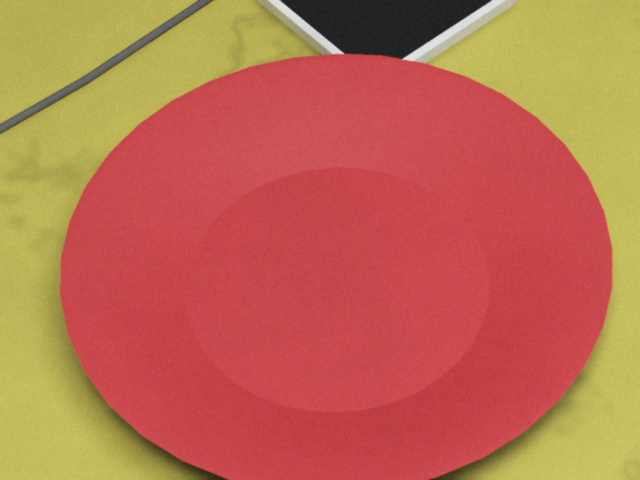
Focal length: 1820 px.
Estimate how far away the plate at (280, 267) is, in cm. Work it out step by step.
Actual span ≈ 16.6 cm
Edge pixels: (61, 267), (612, 267)
Span in pixels = 612 - 61 = 551 px
Distance from the camera = focal length × actual span / span in pixels = 1820 × 16.6 / 551 = 54.8 cm
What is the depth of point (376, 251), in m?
0.57
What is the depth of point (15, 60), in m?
0.63
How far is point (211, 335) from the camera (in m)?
0.55
